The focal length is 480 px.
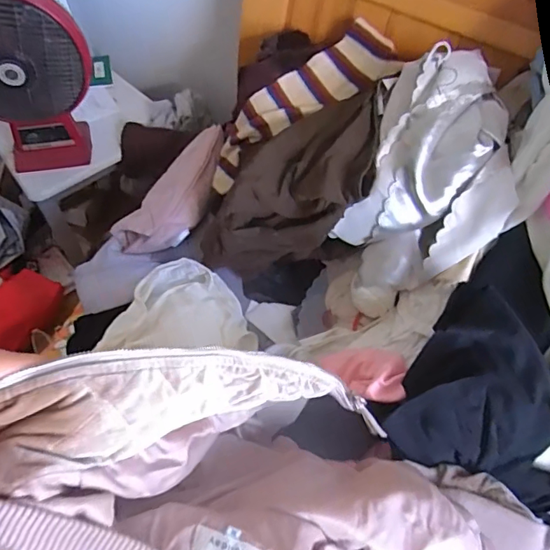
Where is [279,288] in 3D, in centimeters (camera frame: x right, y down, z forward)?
(0.9, 2.4, 89.4)

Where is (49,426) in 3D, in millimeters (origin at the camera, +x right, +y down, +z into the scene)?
(-131, 88, 281)

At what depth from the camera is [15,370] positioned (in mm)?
283

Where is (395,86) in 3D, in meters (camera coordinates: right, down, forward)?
(0.198, -0.308, 0.792)

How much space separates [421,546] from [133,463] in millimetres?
286

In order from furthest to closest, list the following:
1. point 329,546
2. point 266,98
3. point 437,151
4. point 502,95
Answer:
1. point 266,98
2. point 502,95
3. point 437,151
4. point 329,546

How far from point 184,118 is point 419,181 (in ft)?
2.378

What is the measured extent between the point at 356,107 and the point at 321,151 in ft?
0.312

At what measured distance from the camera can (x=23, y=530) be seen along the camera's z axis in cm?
26.6

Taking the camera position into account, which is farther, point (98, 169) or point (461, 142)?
point (98, 169)

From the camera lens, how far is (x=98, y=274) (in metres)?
0.938

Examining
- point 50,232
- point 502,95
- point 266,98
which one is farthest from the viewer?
point 50,232

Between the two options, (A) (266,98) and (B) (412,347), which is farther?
(A) (266,98)

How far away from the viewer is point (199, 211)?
0.976 m

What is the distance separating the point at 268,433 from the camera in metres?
0.553

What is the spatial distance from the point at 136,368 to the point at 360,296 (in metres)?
0.524

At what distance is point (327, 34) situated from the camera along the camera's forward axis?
3.112ft

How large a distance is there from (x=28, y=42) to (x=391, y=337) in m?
0.879

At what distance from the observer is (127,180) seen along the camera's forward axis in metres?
1.289

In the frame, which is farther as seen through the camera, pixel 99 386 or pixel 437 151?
pixel 437 151

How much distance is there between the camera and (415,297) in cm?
76.5

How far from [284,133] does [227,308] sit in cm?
32.7

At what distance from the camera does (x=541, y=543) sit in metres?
0.581
